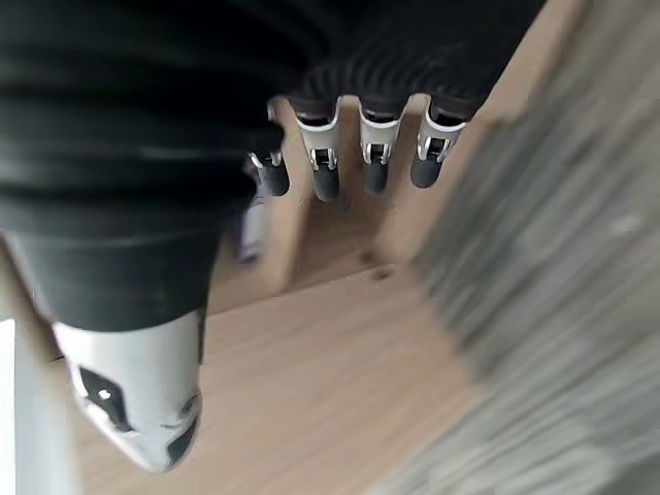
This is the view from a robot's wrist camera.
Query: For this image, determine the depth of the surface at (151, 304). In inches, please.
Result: Around 2.4 inches.
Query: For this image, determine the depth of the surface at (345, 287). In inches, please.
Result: Around 31.0 inches.
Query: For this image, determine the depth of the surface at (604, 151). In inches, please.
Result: Around 21.1 inches.
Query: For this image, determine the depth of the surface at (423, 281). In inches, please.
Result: Around 34.5 inches.
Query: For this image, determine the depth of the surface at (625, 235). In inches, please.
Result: Around 21.2 inches.
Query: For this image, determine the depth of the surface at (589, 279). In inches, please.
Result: Around 23.4 inches.
